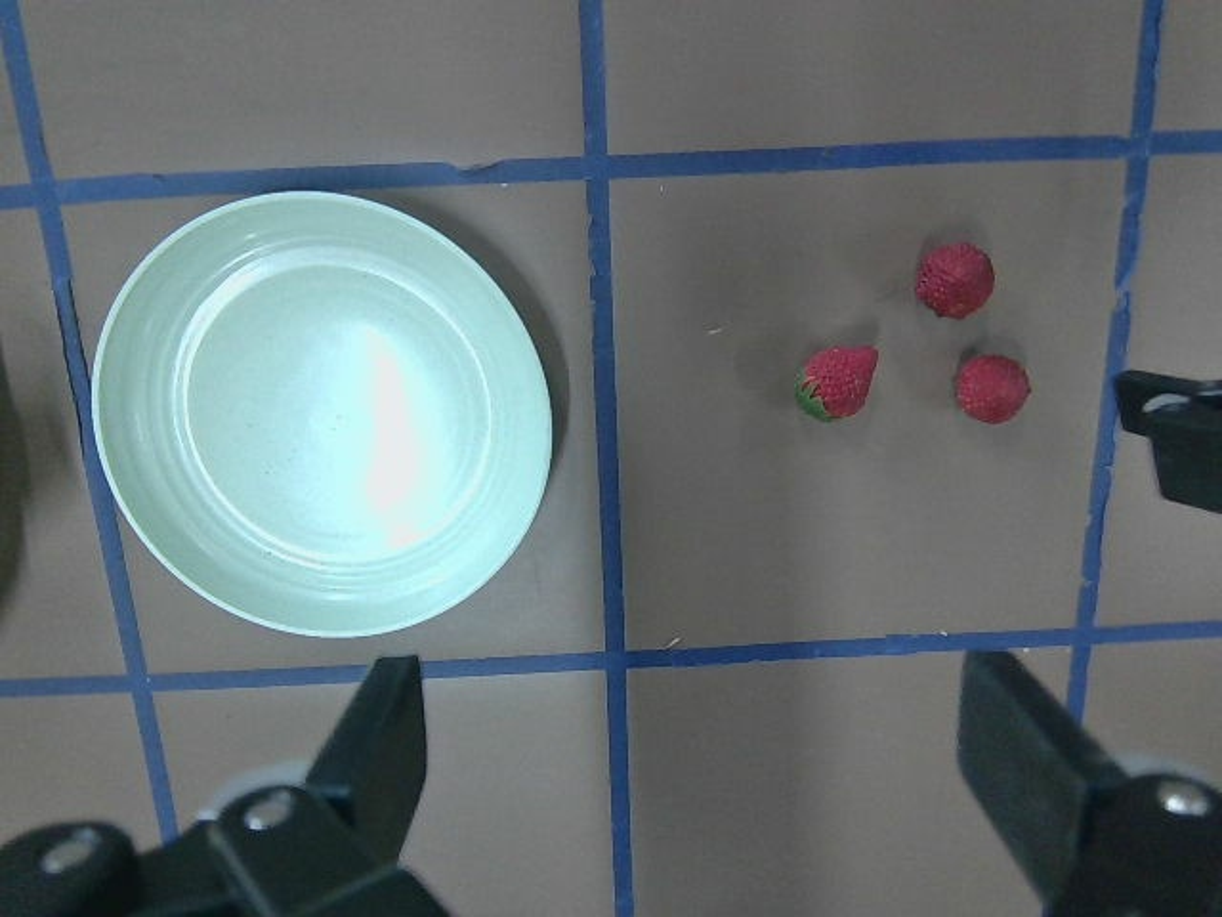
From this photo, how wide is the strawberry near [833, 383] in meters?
0.029 m.
